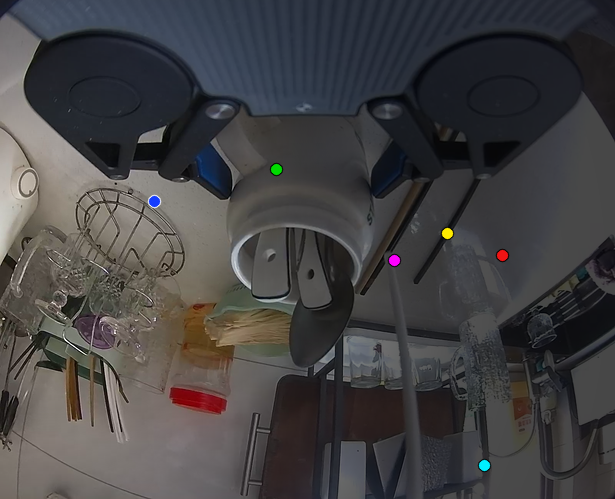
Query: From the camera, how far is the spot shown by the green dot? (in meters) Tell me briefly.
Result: Roughly 0.114m.
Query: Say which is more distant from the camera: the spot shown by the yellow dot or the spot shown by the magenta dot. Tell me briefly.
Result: I think the spot shown by the magenta dot.
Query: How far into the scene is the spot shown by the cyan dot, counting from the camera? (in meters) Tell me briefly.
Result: The camera is 0.312m from the spot shown by the cyan dot.
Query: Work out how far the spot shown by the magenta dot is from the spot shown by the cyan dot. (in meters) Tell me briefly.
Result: They're about 0.405m apart.
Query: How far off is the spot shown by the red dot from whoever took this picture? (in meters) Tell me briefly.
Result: About 0.301m from the camera.
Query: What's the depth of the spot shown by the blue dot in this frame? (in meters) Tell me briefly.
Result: Estimated at 0.277m.
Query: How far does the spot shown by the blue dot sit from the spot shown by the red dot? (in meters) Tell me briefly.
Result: They're about 0.424m apart.
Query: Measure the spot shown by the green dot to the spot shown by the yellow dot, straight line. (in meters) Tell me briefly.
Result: approx 0.236m
